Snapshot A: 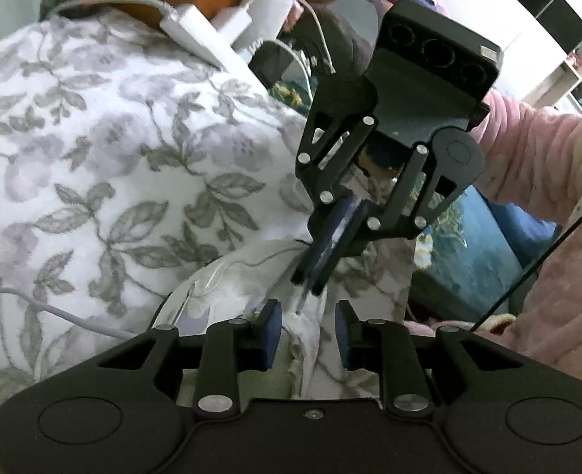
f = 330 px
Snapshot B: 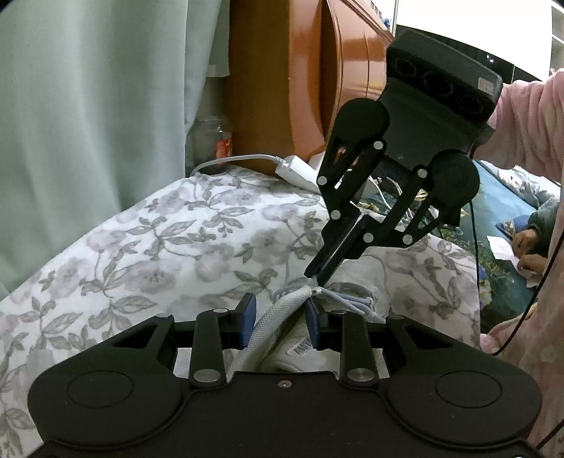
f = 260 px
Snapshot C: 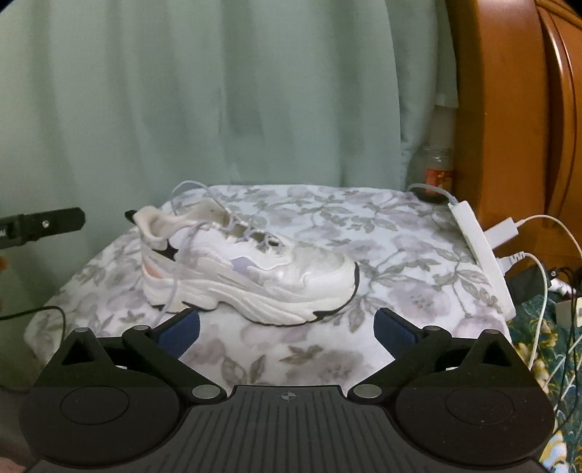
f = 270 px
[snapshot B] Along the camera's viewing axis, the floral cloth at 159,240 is 13.7 inches out.
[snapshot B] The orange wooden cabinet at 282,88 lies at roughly 16.4 inches from the camera.
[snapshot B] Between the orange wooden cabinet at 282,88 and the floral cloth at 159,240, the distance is 12.9 inches.
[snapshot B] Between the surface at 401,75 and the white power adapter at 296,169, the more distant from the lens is the white power adapter at 296,169.
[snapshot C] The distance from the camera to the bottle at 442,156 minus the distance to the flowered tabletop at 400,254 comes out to 4.1 inches.
